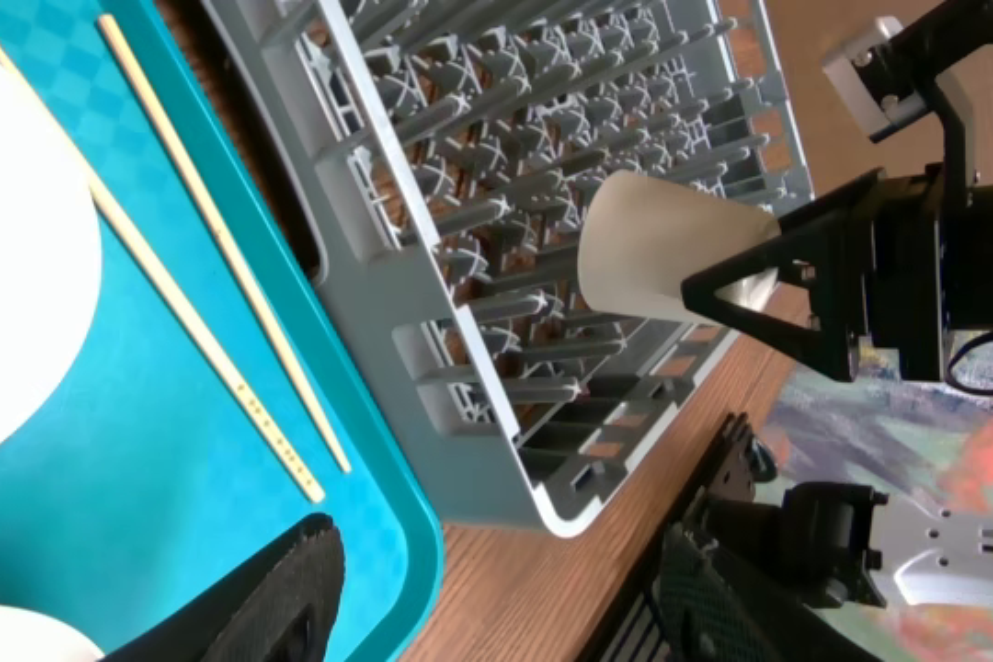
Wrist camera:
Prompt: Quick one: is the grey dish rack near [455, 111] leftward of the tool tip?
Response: yes

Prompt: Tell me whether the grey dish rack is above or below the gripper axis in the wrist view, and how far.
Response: In the wrist camera image, the vertical offset of the grey dish rack from the gripper's pointing line is 4 centimetres up.

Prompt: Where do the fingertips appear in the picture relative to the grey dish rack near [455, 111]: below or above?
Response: The fingertips appear below the grey dish rack near [455, 111] in the picture.

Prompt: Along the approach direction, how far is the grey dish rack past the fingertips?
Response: Along the gripper's pointing direction, the grey dish rack lies ahead of the fingertips by 23 centimetres.

